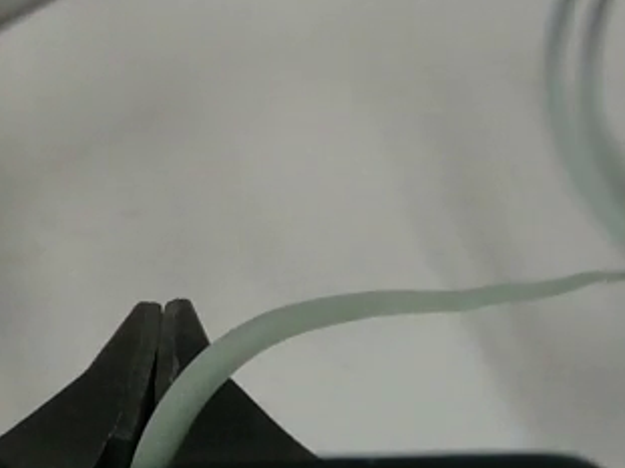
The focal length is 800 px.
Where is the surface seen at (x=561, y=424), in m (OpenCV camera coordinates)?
(0.143, 0.111, 0.489)

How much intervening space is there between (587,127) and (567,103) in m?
0.027

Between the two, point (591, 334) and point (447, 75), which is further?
point (447, 75)

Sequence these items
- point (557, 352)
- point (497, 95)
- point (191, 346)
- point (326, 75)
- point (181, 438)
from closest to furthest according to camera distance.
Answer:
1. point (181, 438)
2. point (191, 346)
3. point (557, 352)
4. point (497, 95)
5. point (326, 75)

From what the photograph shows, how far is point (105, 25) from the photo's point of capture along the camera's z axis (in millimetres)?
735

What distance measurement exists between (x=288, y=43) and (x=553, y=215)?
26.0 centimetres

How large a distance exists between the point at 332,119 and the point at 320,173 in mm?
48

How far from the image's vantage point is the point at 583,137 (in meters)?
0.563

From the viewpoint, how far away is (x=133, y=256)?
0.612 metres

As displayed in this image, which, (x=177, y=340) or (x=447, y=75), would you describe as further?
(x=447, y=75)

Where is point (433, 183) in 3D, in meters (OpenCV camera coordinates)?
(0.083, -0.036, 0.579)

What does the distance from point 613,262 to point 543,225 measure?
4.8cm

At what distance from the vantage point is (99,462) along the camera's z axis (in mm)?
74

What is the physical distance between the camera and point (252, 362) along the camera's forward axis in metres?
0.550

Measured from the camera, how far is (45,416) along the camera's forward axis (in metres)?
0.088

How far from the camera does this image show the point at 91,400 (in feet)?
0.304

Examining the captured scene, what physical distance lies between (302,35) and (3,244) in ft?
1.014

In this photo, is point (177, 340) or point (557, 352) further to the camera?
point (557, 352)

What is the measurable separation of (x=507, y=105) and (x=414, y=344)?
189mm

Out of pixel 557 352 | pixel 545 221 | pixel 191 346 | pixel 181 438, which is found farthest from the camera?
pixel 545 221

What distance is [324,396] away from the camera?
529 millimetres

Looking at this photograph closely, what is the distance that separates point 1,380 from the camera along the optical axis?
589mm

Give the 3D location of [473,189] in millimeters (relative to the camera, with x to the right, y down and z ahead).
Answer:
(108, -31, 569)
